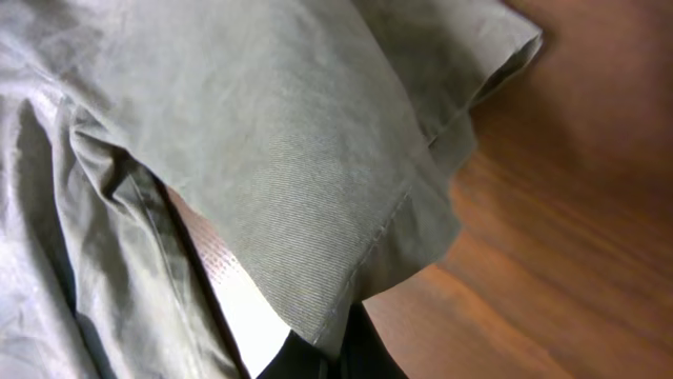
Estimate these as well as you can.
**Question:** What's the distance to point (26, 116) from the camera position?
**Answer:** 28.1 centimeters.

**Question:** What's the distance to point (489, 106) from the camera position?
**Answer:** 19.6 centimeters.

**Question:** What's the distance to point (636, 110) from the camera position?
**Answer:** 17.9 centimeters.

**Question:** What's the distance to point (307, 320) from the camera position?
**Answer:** 7.1 centimeters.

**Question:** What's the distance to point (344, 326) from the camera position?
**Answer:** 7.0 centimeters.

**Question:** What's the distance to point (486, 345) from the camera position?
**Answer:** 19.1 centimeters.

